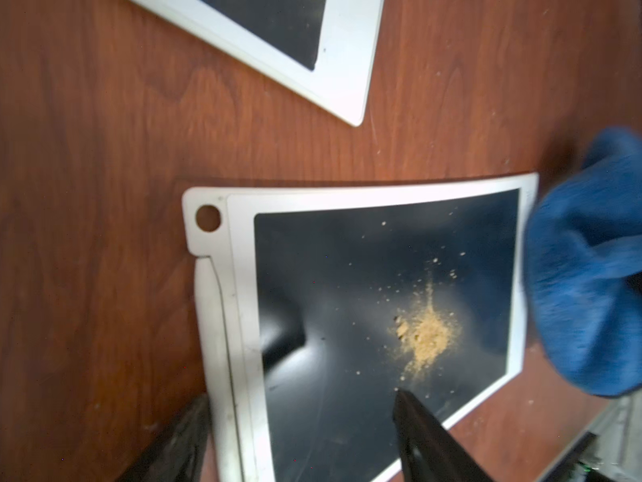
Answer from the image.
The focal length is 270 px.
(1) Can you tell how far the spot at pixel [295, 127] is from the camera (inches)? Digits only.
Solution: 4.0
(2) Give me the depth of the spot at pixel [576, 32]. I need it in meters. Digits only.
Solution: 0.232
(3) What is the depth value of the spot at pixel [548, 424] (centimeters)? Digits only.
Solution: 30.5
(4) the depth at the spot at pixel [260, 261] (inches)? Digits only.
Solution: 3.8
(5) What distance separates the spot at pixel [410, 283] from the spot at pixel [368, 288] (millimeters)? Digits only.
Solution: 30
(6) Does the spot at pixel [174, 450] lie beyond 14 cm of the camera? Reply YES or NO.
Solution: NO
